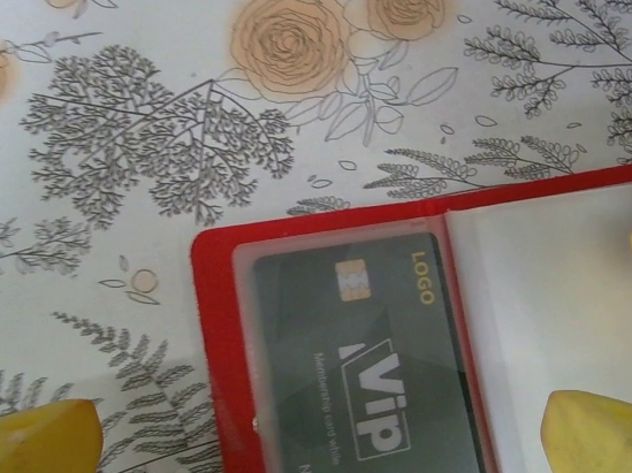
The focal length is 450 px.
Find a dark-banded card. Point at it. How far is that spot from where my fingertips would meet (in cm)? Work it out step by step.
Where the fingertips would meet: pixel (321, 417), depth ≈ 9.4 cm
Dark-banded card: pixel (379, 440), depth ≈ 12.5 cm
Ahead = object depth - fingertip depth = 12.5 - 9.4 = 3.1 cm
Right of the fingertips ≈ 1.7 cm
Down from the fingertips ≈ 1.8 cm
Distance = √(ahead² + right² + down²) = √(3.1² + 1.7² + 1.8²) = 4.0 cm
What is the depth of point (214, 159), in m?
0.142
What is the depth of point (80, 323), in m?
0.133
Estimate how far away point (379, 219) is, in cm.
13.6
